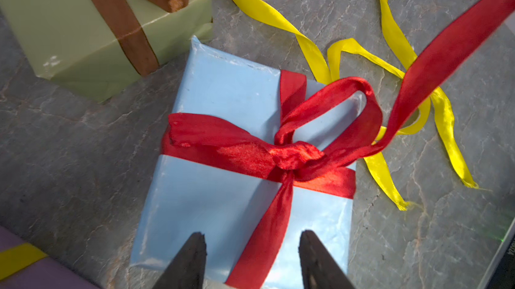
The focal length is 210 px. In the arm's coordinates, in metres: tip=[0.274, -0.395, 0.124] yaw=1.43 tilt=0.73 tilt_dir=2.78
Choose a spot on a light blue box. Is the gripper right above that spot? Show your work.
Light blue box: at (222, 206)
Where the gripper would land: (240, 232)
Gap right in the picture: about -0.010 m
Gap up in the picture: about 0.013 m
Picture right, in the arm's axes = (cos(yaw), sin(yaw)) = (cos(1.43), sin(1.43)) = (0.140, 0.990)
Picture up, in the arm's axes = (-sin(yaw), cos(yaw)) = (-0.990, 0.140)
Move = gap right * picture right + gap up * picture up = -0.010 * (0.140, 0.990) + 0.013 * (-0.990, 0.140) = (-0.014, -0.008) m
Target = tip + move = (0.274, -0.395) + (-0.014, -0.008) = (0.260, -0.403) m
Distance to move = sqrt((-0.014)^2 + (-0.008)^2) = 0.016 m
Lined up (within 0.02 m)? 0.016 < 0.02, so yes
